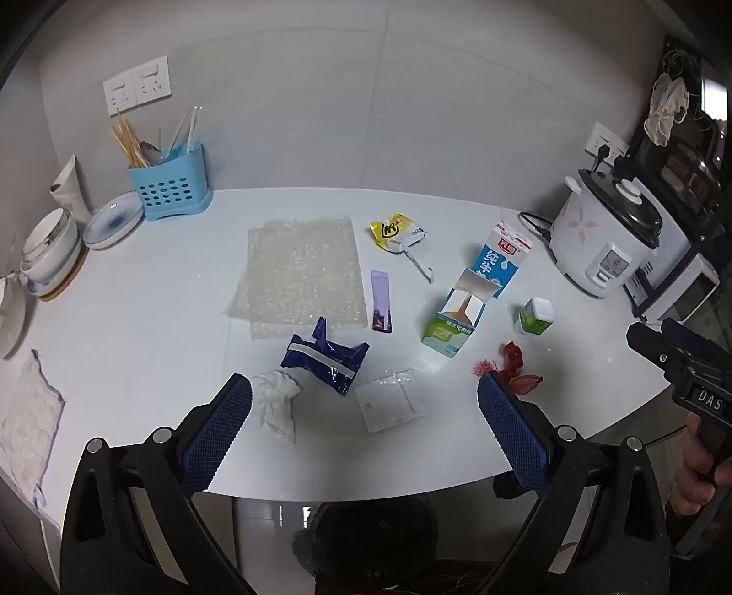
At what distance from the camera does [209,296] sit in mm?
374

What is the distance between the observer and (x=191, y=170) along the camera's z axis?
1.343 feet

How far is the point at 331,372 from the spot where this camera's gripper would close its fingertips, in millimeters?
193

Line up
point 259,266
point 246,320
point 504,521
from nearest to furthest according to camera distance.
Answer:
point 246,320
point 259,266
point 504,521

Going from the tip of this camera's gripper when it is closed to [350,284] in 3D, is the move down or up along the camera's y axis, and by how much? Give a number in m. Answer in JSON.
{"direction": "up", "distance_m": 0.059}

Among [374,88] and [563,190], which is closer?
[374,88]

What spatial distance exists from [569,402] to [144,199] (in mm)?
855

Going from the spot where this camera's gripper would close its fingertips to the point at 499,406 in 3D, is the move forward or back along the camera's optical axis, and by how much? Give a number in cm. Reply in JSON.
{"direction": "back", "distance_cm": 4.2}

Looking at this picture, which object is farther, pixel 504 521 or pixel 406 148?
pixel 504 521

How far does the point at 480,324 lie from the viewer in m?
0.403

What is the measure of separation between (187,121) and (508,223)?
0.730m

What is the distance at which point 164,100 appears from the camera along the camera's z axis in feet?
1.072

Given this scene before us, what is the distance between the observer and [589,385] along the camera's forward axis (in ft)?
1.168

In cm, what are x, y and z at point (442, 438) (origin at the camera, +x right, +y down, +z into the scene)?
(9.4, 16.4, 29.8)

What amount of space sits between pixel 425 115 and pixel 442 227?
0.226m

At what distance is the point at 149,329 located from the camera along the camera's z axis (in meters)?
0.325

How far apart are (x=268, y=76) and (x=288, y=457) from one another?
0.566 meters

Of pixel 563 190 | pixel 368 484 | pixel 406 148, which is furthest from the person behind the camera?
pixel 563 190

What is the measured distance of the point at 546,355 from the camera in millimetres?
383

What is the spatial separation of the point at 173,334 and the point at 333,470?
27.9cm

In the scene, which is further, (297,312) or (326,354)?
(297,312)

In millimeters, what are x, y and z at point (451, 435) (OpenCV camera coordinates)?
(106, 163, 300)

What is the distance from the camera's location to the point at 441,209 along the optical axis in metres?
0.569

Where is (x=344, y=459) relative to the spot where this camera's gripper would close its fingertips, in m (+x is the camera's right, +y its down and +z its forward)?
(-0.020, 0.139, 0.144)

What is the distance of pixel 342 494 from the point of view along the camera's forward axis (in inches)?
9.83

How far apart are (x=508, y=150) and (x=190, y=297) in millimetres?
668

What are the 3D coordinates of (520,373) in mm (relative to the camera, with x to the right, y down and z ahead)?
(229, 106, 357)
